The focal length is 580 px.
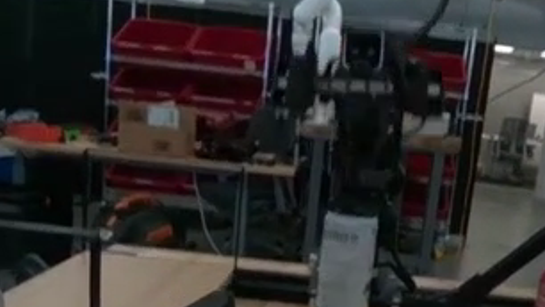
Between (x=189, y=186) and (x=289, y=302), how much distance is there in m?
2.815

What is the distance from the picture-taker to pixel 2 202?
10.487 feet

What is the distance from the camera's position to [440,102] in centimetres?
58.4

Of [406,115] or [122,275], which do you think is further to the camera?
[122,275]

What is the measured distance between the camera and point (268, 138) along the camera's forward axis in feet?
10.307

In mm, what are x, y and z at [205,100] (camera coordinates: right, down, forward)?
(-389, -310, 3696)

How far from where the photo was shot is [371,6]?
495.1cm

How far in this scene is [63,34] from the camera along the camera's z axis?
13.074 feet

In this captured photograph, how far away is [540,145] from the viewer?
180.28 inches

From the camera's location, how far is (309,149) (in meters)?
3.039

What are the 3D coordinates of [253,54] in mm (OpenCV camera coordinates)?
(-95, -594, 3686)

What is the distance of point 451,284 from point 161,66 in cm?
314.1

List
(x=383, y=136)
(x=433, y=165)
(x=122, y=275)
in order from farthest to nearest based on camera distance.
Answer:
(x=433, y=165) → (x=122, y=275) → (x=383, y=136)

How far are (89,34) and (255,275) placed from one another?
3486 millimetres

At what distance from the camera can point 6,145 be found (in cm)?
314.2

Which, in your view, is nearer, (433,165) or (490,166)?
(433,165)

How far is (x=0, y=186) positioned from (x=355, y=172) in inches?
118.68

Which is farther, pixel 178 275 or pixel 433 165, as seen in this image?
pixel 433 165

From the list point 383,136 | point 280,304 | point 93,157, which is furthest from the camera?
point 93,157

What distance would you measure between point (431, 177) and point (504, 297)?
8.623ft

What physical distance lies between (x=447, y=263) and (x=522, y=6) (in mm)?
2444

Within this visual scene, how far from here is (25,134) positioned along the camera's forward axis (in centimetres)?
324.9

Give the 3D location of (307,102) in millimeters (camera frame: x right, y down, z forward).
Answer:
(37, -50, 597)
